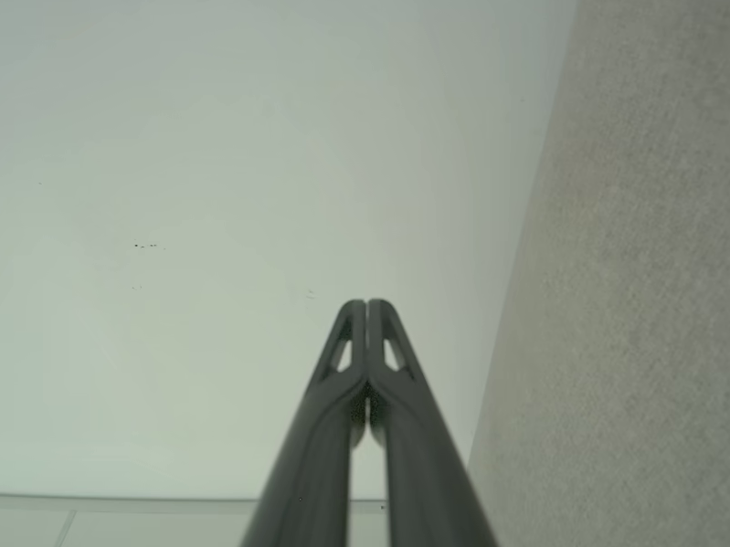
Query: I want the one farther from the camera, point (669, 237) or point (490, 144). Tell me briefly.
Result: The more distant is point (490, 144).
Query: Figure out whether point (647, 331) or point (526, 477) is nearer the camera. Tell me briefly.
Result: Point (647, 331), by the look of it.
Query: How far do you reckon point (710, 131) is from point (669, 237), in centimetres? Tell me briefly.
Result: approx 4.5 centimetres
Query: how far between point (108, 533) and point (647, 331)
In centimetres, please. Tell me briefly.
Result: I'd say 102.5 centimetres.
Query: Let me know the depth of point (224, 280). In centimetres, please. Tell me briefly.
Result: Approximately 69.5 centimetres.
Query: Estimate depth: point (108, 533). In centimetres, please. Tell me briefly.
Result: 84.2 centimetres from the camera.
